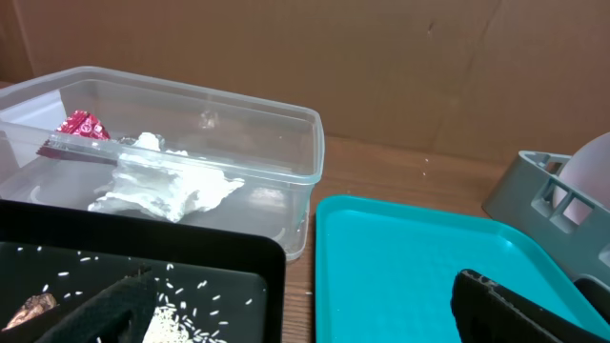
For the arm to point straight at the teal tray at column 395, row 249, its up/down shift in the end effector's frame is 171 mm down.
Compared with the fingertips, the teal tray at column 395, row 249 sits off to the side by 106 mm right.
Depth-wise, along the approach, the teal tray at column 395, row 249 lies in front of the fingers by 219 mm.
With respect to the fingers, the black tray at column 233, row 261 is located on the left.
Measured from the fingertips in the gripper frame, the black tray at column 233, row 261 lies 68 mm left, 132 mm down and 155 mm forward.
